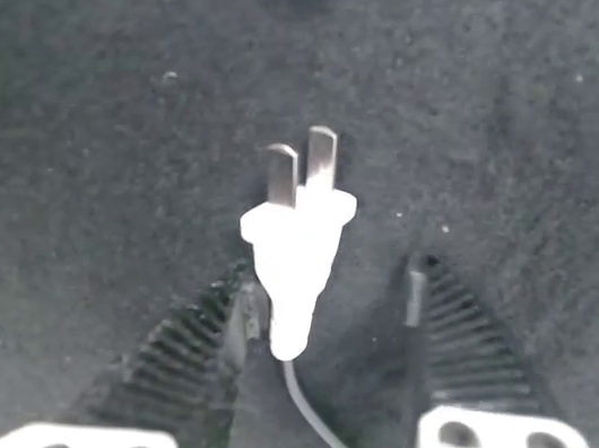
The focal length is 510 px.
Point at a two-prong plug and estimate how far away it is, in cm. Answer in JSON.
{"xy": [294, 238], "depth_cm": 10.6}
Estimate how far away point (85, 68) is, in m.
0.100
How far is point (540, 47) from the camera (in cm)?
10.2
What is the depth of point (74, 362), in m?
0.126
